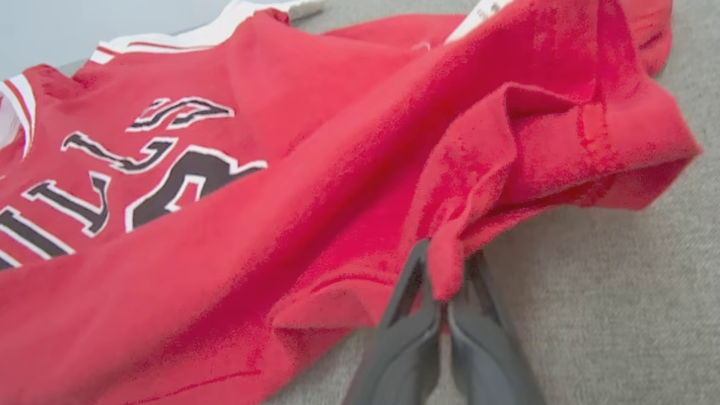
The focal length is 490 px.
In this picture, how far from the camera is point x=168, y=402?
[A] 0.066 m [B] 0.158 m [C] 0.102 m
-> [B] 0.158 m
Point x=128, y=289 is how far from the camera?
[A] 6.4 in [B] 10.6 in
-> [A] 6.4 in
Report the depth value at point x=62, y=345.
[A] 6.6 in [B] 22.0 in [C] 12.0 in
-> [A] 6.6 in
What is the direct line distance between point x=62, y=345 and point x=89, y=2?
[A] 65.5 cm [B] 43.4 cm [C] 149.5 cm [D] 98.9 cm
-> [A] 65.5 cm
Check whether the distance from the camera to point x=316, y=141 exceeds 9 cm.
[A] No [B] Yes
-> [B] Yes
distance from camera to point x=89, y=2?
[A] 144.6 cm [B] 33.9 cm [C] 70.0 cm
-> [C] 70.0 cm
